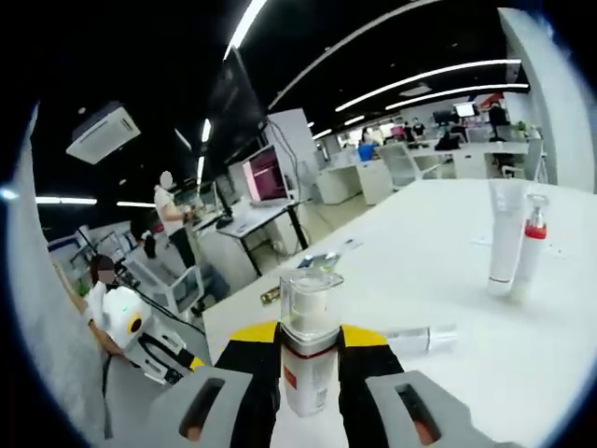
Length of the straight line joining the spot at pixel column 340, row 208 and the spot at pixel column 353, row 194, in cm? 58.9 cm.
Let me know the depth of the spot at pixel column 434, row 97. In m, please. 3.540 m.
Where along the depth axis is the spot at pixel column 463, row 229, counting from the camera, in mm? 406 mm.
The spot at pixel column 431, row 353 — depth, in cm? 19.0 cm.
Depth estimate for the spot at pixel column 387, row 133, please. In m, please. 4.686 m.
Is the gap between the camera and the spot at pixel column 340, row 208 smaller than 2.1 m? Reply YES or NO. NO.
